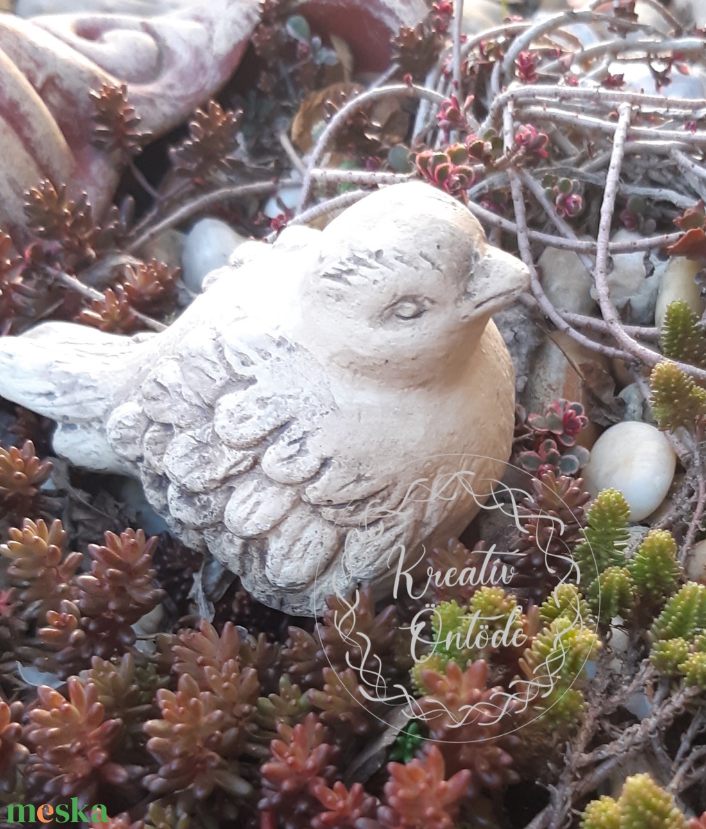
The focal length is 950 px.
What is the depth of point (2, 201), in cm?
22.6
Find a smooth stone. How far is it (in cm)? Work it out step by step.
Position in the image: (632, 466)
Opposite edges: (606, 429), (659, 505)
Size in the image = √((659 − 606)² + (505 − 429)²) = 93 px
True size ≈ 1.9 cm
Depth = focal length × true size ÷ size in the image = 950 × 1.9 ÷ 93 = 19.4 cm
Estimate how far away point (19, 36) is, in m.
0.233
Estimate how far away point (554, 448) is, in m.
0.193
